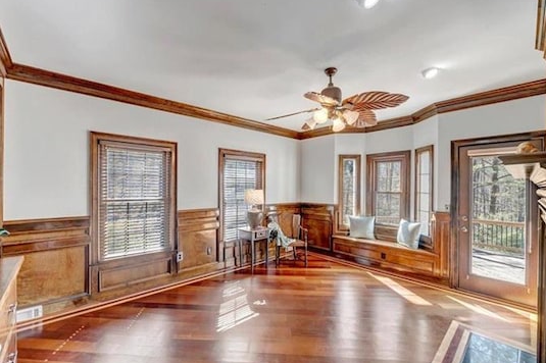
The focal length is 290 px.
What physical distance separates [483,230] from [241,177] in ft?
12.1

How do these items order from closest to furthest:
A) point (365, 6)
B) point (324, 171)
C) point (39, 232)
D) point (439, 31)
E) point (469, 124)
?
point (365, 6) → point (439, 31) → point (39, 232) → point (469, 124) → point (324, 171)

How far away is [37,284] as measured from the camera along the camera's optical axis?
303cm

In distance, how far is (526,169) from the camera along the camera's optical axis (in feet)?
6.52

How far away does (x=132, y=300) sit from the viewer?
3.54 meters

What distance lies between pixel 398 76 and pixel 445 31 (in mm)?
955

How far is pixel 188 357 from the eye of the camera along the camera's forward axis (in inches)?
95.1

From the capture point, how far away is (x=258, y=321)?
10.1ft

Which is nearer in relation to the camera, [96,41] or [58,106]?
[96,41]

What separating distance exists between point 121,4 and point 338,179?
4697mm

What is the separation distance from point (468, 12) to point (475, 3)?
102mm

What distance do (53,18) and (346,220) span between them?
528 centimetres

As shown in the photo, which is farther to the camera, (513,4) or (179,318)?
(179,318)

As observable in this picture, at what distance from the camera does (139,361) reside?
234cm

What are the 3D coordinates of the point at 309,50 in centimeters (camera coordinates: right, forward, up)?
(32, 264, 117)

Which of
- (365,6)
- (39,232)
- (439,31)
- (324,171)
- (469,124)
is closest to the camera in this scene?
(365,6)

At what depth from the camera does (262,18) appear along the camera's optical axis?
214cm

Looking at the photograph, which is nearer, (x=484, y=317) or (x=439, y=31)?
(x=439, y=31)

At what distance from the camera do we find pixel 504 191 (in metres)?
3.75

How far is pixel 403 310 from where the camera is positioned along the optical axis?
3424 mm

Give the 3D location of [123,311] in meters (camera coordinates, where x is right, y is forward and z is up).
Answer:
(-1.70, 3.22, -1.48)

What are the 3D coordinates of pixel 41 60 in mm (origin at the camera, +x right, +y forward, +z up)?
(-2311, 2827, 1205)

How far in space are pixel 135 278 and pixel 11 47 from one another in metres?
2.88
